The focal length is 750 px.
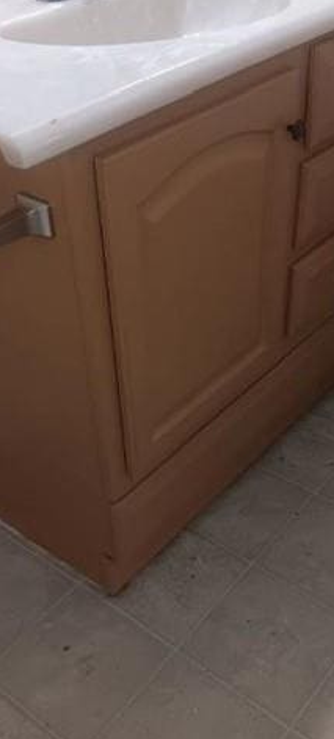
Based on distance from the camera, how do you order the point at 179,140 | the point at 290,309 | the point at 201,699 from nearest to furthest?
the point at 179,140 → the point at 201,699 → the point at 290,309

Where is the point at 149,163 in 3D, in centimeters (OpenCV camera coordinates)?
(-2, -22, 83)

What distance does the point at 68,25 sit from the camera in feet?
3.67

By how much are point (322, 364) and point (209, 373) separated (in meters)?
0.42

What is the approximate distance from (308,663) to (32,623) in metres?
0.44

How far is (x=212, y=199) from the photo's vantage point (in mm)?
967

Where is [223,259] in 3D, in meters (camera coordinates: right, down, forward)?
(0.08, -0.15, 1.04)

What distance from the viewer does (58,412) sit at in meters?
0.98

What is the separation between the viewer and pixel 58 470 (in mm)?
1074

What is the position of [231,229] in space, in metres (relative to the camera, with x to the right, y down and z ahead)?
(0.09, -0.19, 1.03)

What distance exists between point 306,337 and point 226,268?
36 centimetres

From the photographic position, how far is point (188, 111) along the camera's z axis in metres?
0.86

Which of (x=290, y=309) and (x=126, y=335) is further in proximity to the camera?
(x=290, y=309)

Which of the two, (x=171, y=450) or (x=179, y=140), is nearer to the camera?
(x=179, y=140)

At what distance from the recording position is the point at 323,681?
1.07 m

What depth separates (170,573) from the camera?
4.08 ft

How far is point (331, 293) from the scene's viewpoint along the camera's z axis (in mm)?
1358

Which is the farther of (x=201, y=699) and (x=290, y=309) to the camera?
(x=290, y=309)

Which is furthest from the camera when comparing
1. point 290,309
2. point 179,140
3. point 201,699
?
point 290,309

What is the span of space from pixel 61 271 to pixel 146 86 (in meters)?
0.21

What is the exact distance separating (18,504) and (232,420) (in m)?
0.38

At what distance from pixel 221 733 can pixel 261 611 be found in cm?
22

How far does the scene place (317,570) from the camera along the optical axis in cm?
124
